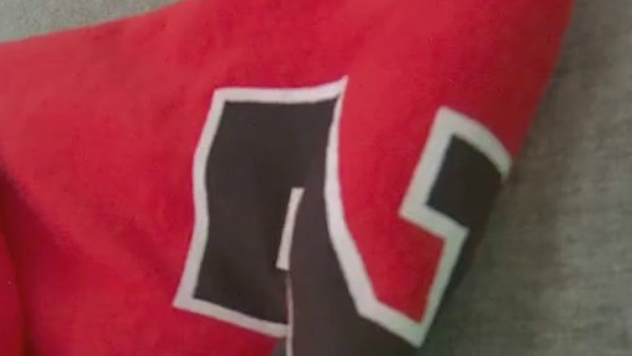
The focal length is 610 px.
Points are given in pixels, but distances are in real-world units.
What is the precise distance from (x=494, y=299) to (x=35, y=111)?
0.125m

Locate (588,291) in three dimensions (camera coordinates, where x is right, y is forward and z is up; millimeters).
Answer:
(37, 82, -15)

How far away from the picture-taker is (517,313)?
86 millimetres

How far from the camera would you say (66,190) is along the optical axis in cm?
14.8

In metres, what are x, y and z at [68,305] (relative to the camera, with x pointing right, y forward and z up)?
(-0.057, 0.138, -0.029)

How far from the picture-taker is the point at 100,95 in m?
0.148

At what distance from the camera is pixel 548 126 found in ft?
0.300

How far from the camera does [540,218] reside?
88 mm

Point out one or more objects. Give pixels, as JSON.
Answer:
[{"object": "black number", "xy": [267, 189]}]

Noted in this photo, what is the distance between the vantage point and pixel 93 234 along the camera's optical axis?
0.139 meters

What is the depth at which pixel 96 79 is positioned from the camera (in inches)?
5.90

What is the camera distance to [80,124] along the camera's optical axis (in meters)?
0.149
